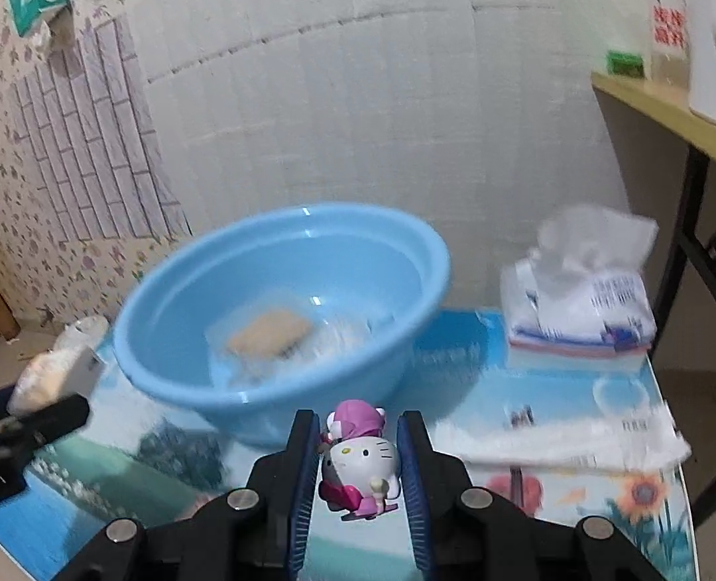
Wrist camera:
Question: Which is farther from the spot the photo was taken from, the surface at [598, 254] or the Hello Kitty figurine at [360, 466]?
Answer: The surface at [598, 254].

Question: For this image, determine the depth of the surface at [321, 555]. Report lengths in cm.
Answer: 19.9 cm.

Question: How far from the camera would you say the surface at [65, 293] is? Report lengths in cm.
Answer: 131.7 cm.

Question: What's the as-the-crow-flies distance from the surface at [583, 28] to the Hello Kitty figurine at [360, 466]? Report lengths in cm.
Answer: 70.2 cm.

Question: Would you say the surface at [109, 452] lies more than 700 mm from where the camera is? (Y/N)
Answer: N.

